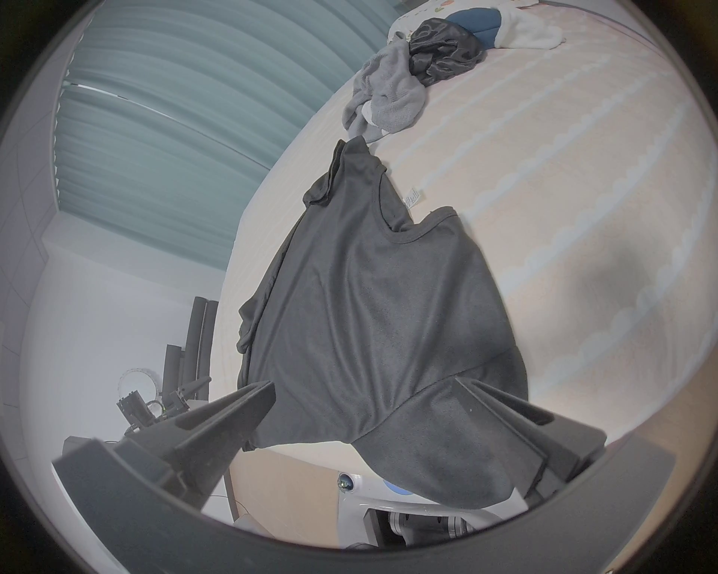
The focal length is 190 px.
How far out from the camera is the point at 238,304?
626 mm

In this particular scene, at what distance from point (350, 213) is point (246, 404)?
0.861 feet

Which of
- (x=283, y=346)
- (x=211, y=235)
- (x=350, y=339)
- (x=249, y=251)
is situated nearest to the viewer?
(x=350, y=339)

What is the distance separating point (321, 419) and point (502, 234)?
0.281 meters

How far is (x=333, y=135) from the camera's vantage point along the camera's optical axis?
48.6 centimetres

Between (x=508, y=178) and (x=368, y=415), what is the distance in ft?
0.884

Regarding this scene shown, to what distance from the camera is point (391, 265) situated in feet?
0.669

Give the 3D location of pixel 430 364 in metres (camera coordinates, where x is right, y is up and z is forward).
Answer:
(0.060, -0.063, 0.148)

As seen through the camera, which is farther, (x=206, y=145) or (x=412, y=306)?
(x=206, y=145)

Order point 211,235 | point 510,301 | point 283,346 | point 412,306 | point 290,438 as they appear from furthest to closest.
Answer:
point 211,235, point 283,346, point 290,438, point 412,306, point 510,301

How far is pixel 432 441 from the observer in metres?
0.123

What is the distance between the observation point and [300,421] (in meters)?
0.237

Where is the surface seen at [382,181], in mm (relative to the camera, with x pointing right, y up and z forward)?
(34, 148, 248)

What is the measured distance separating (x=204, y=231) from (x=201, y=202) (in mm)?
389

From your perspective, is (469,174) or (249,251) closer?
(469,174)

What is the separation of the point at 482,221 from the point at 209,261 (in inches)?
112.66

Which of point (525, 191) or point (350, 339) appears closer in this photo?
point (525, 191)

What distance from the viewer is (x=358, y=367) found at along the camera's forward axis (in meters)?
0.199

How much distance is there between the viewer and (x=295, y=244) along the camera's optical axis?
39.9 cm

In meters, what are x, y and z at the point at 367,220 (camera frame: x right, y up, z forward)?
(0.013, 0.092, 0.255)

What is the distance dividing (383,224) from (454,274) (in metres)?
0.114

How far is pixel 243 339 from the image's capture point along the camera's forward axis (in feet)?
1.394

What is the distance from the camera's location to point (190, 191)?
1.313 metres
